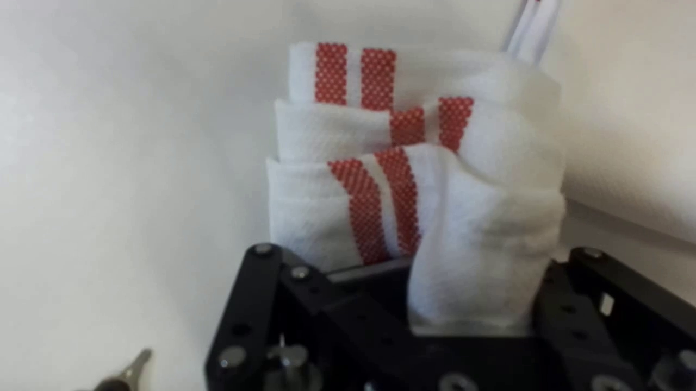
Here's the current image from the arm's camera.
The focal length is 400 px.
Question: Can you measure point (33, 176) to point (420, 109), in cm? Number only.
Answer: 16.7

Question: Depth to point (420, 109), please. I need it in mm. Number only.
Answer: 125

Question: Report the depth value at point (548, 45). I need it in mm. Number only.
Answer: 161

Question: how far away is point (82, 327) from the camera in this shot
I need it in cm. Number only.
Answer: 16.8

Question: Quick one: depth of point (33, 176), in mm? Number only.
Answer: 173

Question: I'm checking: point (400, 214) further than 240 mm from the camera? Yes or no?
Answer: No

